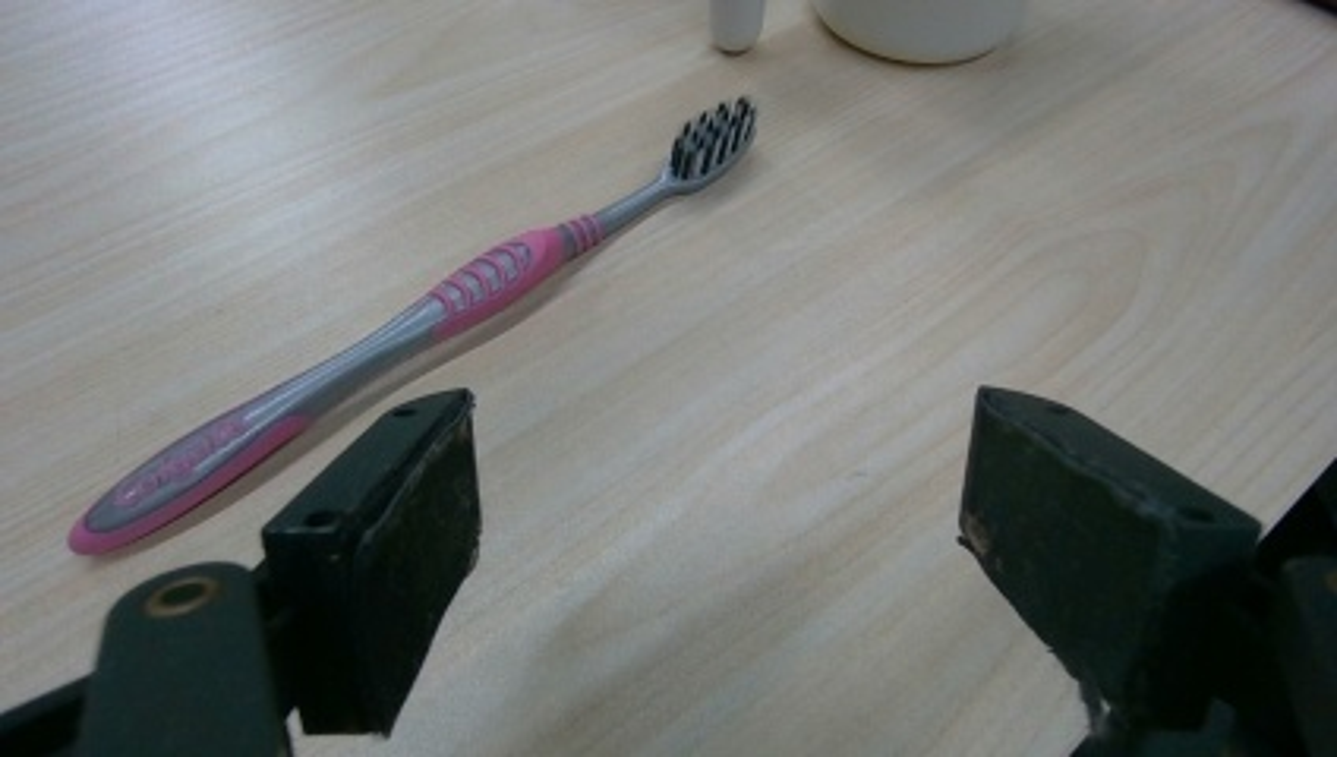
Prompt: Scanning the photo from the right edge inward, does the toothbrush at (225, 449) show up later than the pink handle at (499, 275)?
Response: yes

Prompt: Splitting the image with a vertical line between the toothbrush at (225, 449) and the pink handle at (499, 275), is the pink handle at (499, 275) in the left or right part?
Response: right

